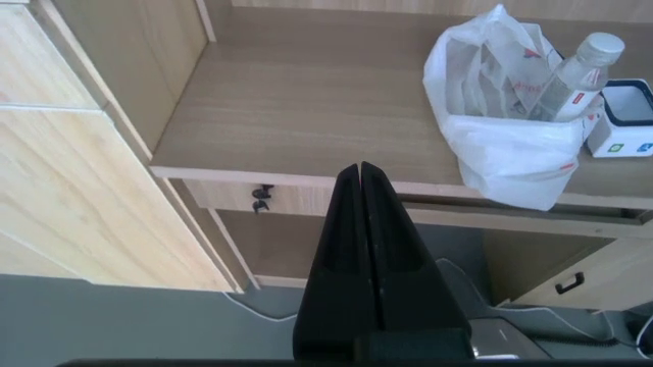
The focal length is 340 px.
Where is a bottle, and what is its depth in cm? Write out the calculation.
Position in the image: (579, 77)
Endpoints: (558, 65), (594, 95)
Span in the image = √((594 − 558)² + (95 − 65)²) = 47 px
True span ≈ 5.1 cm
Distance = focal length × true span ÷ span in the image = 340 × 5.1 ÷ 47 = 36.9 cm
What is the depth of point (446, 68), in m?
0.576
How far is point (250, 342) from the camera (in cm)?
98.5
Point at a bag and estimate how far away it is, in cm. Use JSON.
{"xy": [493, 60], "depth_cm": 57.9}
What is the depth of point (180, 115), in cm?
53.6
